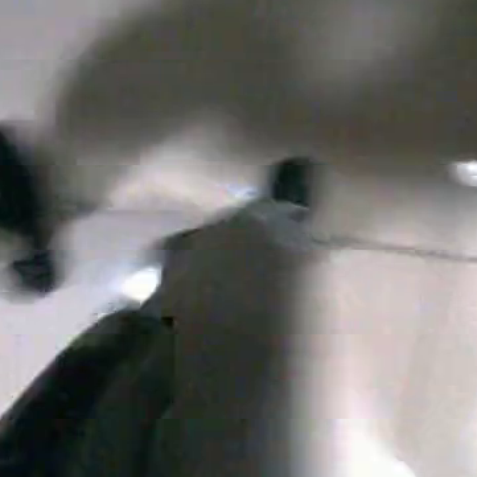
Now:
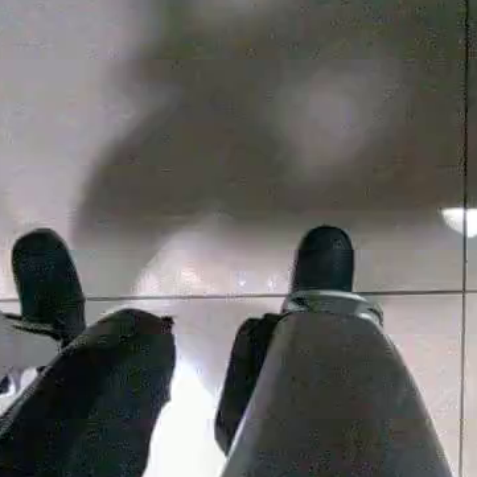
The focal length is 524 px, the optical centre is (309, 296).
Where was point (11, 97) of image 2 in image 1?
out of view
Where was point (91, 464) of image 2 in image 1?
on the gripper
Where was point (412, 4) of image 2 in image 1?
out of view
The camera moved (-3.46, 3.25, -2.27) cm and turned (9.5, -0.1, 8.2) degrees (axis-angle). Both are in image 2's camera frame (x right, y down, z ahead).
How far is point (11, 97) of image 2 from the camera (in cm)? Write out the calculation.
In image 1: out of view, so can't triangulate
Depth ~ 55.4 cm
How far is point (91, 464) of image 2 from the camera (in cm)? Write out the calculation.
In image 1: it moves with the camera, so can't triangulate
Depth ~ 6.9 cm
